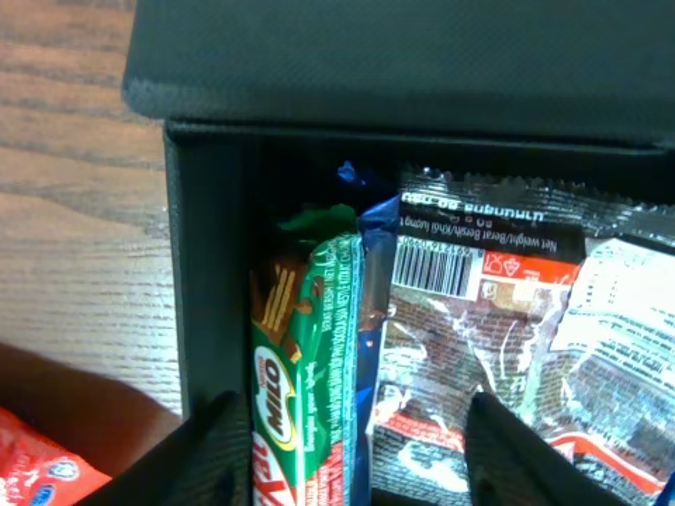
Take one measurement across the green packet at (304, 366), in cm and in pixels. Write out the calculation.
Real span ≈ 2.7 cm
Edges: (252, 364), (354, 368)
Span in pixels = √((354 − 252)² + (368 − 364)²) = 102 px
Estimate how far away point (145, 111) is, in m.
0.068
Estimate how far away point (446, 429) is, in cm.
15.4
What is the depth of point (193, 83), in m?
0.065
